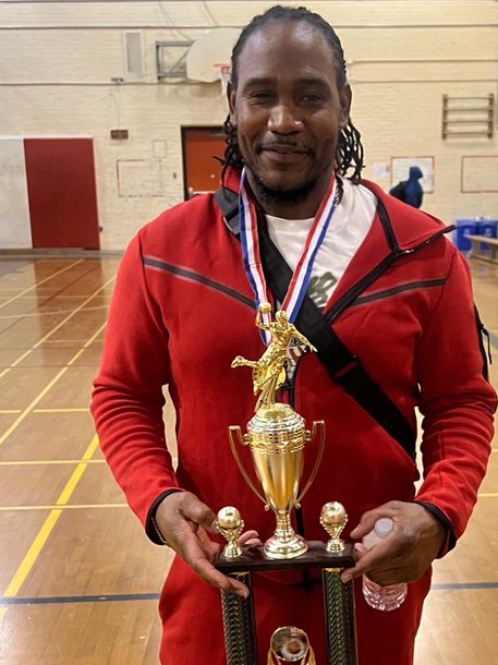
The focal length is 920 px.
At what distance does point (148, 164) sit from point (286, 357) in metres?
16.4

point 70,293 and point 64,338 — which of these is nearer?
point 64,338

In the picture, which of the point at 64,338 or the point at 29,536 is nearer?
the point at 29,536

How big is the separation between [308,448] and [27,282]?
12.9 metres

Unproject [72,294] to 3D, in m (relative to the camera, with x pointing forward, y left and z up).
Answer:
(12.43, 2.32, 0.47)

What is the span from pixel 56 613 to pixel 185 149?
47.5 feet

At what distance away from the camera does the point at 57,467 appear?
207 inches

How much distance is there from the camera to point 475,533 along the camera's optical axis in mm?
4112

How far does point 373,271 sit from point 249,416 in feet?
0.99

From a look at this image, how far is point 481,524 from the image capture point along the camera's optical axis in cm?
422

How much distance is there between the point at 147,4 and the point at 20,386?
11.4 meters

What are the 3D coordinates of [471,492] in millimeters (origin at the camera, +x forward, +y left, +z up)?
(1429, -354, -254)

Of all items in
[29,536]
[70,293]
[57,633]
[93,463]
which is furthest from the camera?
[70,293]

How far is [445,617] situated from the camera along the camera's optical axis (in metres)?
3.31

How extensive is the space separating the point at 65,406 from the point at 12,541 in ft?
8.01

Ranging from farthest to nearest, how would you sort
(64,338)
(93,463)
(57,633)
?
(64,338), (93,463), (57,633)

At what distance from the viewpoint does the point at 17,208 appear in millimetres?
17700

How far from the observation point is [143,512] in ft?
4.69

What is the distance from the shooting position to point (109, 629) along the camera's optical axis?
10.9 feet

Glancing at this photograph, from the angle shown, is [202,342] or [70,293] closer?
[202,342]

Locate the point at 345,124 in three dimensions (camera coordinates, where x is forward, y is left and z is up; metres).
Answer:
(1.64, -0.17, 0.36)

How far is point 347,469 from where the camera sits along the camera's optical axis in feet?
4.81

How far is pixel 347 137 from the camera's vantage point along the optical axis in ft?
5.63
